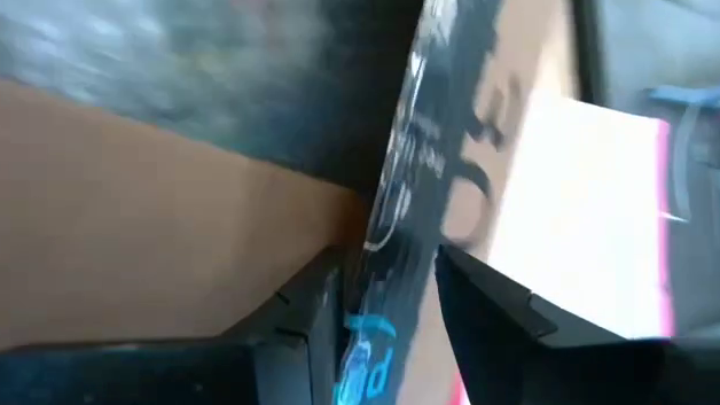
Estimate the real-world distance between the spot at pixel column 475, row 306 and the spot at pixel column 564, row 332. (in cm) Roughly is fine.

2

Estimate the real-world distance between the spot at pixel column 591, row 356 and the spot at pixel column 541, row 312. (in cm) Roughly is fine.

2

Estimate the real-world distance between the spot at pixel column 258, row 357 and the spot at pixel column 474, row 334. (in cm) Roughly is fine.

6

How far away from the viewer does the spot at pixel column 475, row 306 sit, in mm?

79

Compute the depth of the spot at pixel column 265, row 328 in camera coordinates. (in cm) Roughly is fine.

6

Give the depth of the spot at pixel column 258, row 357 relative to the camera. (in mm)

38

